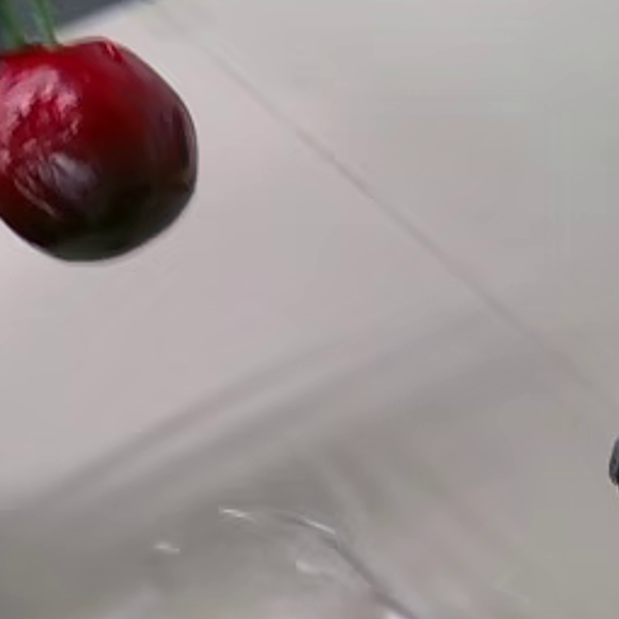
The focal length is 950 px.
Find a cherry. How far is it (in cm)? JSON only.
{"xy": [81, 139], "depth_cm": 15.0}
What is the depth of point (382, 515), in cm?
37.5
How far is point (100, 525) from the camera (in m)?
0.406
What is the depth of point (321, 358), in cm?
44.2
